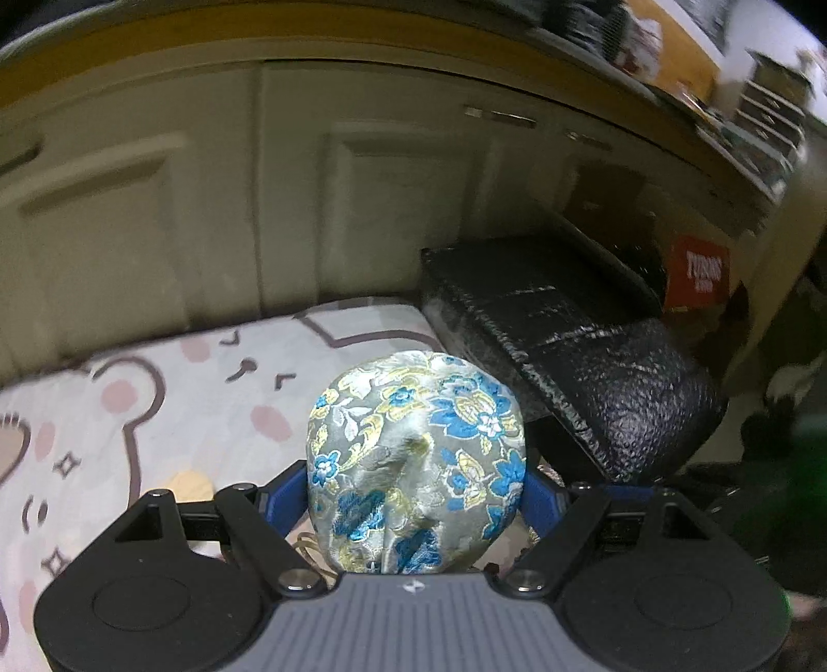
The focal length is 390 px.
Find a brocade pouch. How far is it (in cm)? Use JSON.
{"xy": [416, 460], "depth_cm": 10.4}
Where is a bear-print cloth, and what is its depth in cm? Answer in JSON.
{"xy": [155, 403], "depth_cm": 33.1}
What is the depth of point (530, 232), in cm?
53.6
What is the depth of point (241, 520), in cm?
7.8
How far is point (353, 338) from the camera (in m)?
0.434
